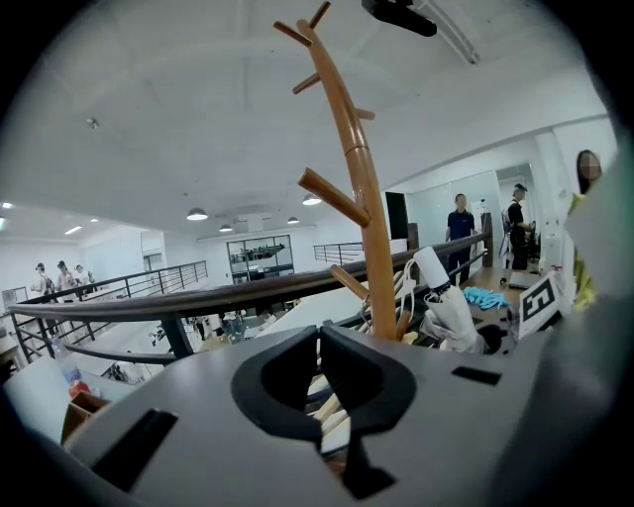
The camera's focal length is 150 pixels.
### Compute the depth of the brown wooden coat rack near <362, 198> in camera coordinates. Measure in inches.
6.5 inches

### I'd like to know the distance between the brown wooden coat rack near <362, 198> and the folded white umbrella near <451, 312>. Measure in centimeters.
19.7 centimeters

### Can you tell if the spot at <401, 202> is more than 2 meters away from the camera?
yes

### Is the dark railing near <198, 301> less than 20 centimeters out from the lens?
no

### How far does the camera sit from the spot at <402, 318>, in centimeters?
23.6 centimeters

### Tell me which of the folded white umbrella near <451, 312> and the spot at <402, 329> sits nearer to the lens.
the folded white umbrella near <451, 312>

